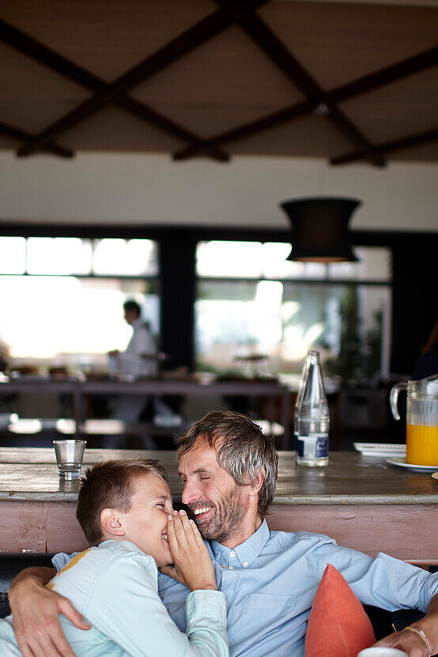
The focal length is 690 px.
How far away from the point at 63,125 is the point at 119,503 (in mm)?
5216

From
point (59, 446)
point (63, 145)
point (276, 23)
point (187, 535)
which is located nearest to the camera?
point (187, 535)

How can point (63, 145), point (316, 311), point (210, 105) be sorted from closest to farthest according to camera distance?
point (210, 105) → point (63, 145) → point (316, 311)

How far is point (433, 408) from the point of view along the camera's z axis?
2.05 meters

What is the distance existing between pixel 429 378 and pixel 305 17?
117 inches

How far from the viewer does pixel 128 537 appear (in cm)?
143

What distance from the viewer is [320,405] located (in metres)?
2.17

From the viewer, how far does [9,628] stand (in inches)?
51.1

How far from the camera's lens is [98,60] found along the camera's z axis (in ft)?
16.1

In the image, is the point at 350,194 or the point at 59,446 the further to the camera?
the point at 350,194

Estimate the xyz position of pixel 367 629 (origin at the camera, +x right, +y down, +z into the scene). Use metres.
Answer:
(0.29, 0.59, 1.35)

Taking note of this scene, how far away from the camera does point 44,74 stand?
202 inches

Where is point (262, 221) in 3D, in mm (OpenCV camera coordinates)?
(467, -1153, 7627)

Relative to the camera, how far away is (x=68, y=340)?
8.72m

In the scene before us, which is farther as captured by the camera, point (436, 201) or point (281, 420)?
point (436, 201)

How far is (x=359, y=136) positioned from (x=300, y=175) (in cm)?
135

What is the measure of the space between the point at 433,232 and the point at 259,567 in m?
7.09

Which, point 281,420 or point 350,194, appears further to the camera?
point 350,194

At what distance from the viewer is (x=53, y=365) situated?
340 inches

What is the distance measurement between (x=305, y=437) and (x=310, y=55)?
3.41 m

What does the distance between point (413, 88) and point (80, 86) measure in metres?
2.51

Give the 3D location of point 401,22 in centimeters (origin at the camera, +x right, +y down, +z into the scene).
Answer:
(109, -183, 429)

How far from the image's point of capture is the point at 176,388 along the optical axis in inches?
223
